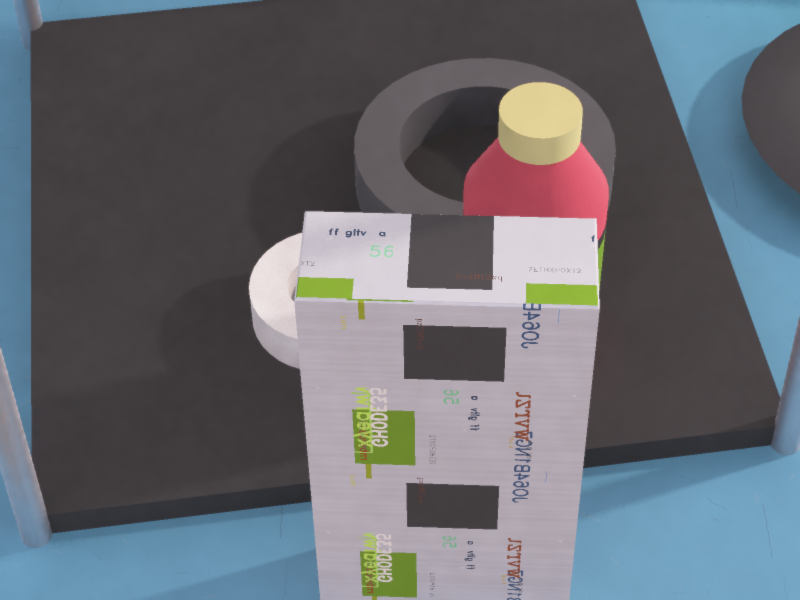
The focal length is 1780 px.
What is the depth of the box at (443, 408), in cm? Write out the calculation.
Physical span: about 9.0 cm
Edge pixels: (303, 405), (588, 412)
Span in the image = sqrt((588 - 303)^2 + (412 - 405)^2) = 285 px
Distance from the camera = focal length * physical span / span in the image = 1780 * 9.0 / 285 = 56.2 cm
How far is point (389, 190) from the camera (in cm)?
76.6
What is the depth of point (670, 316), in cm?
74.7
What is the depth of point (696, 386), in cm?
72.2
